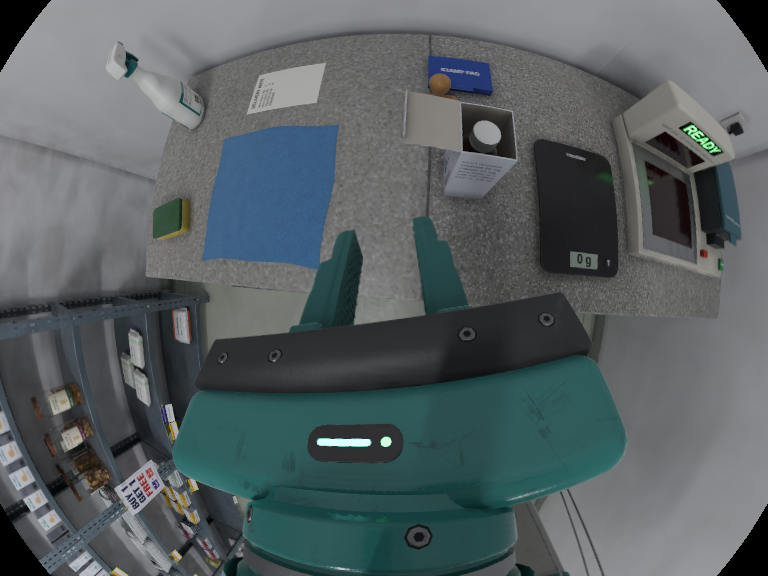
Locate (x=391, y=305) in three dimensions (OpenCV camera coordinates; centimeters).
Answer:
(3.6, 8.3, 126.0)

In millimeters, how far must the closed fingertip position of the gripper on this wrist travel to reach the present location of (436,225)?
241

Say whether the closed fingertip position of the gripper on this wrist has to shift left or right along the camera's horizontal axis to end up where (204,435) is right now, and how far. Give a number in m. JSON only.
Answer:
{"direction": "left", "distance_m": 0.047}

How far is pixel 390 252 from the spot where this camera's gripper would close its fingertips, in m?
0.231

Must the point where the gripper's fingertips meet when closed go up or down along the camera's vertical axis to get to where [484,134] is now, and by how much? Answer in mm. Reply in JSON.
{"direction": "up", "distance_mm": 125}

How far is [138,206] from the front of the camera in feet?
3.367

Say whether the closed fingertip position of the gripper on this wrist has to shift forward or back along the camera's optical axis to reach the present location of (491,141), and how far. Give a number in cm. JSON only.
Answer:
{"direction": "forward", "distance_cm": 7.1}

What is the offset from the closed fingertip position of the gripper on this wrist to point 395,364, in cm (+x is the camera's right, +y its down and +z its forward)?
(0.1, 4.5, -9.2)

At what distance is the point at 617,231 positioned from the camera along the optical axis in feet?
1.060

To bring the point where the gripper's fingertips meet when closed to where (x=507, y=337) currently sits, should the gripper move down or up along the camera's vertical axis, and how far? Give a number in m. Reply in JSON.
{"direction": "down", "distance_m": 0.040}

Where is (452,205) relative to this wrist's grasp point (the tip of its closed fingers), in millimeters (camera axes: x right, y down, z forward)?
(99, -92, 217)

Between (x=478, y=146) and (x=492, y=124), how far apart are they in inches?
1.16

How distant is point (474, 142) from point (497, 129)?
2.9 cm

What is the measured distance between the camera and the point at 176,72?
0.367 m

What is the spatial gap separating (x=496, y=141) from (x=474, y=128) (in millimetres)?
25

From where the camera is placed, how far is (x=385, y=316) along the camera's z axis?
4.152ft

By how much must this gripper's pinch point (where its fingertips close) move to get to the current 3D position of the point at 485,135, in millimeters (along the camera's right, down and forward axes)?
(100, -123, 71)

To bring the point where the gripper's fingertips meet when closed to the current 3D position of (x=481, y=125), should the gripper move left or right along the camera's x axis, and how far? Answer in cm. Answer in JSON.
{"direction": "right", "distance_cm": 9.7}

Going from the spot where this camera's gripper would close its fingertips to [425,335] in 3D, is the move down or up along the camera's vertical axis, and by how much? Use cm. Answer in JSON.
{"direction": "down", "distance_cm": 4.0}

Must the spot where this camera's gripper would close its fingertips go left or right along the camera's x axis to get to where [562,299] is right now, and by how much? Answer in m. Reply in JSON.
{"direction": "right", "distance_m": 0.046}
